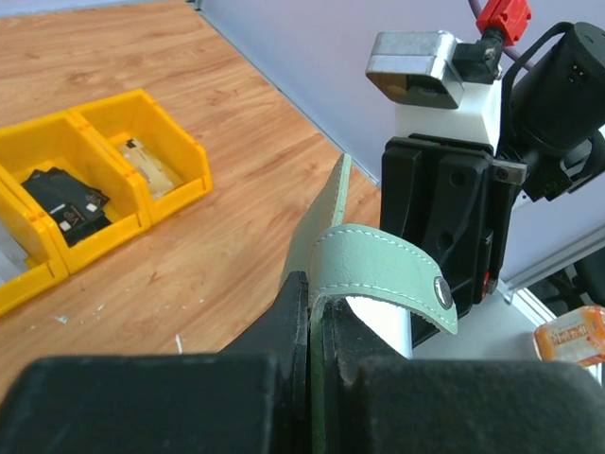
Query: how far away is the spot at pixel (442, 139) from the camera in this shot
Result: approximately 22.4 centimeters
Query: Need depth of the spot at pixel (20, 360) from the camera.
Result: approximately 44.0 centimeters
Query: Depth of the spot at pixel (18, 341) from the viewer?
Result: approximately 44.8 centimeters
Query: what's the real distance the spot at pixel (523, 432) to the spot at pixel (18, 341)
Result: approximately 54.0 centimeters
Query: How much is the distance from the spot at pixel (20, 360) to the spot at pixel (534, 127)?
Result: approximately 52.4 centimeters
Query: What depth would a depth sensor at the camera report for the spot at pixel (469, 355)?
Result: approximately 75.2 centimeters
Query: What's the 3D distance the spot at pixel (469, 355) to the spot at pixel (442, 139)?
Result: approximately 64.7 centimeters
